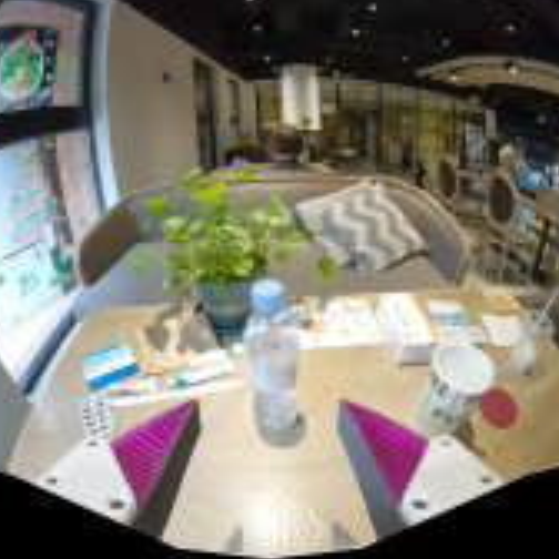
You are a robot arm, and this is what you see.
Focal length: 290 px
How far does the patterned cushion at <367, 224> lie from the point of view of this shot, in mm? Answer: The camera is 1250 millimeters from the patterned cushion at <367, 224>.
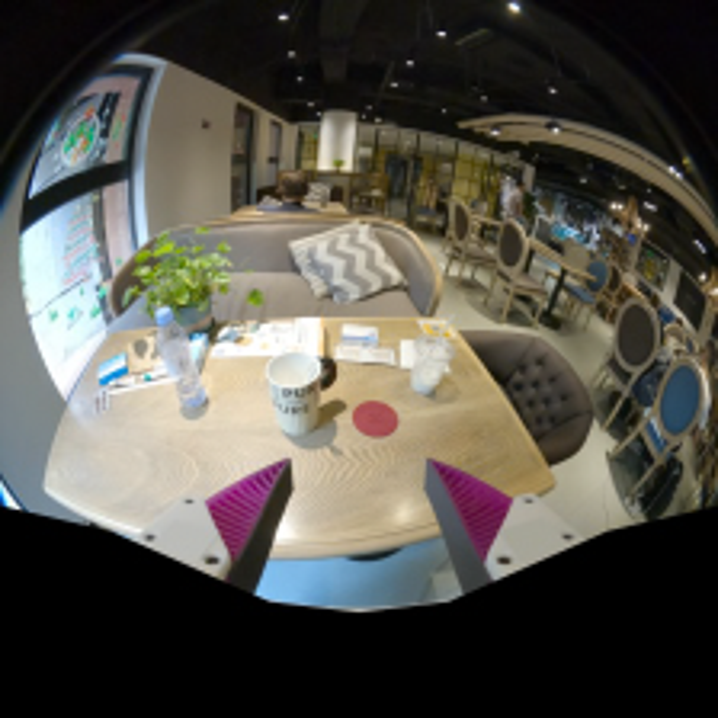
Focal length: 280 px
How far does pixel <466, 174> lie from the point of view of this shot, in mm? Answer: The camera is 5005 millimeters from pixel <466, 174>.
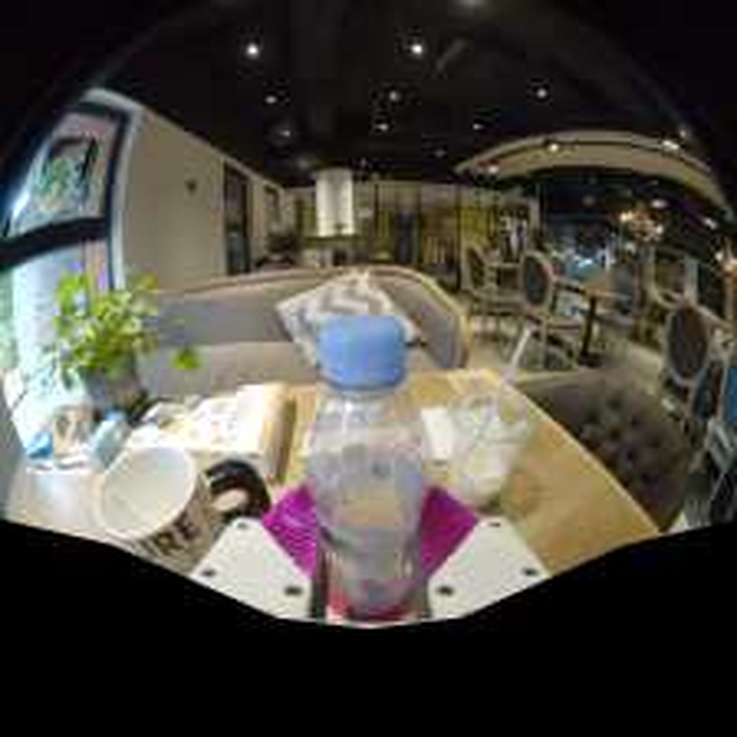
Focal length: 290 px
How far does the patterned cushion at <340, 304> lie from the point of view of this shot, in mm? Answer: The camera is 1160 millimeters from the patterned cushion at <340, 304>.
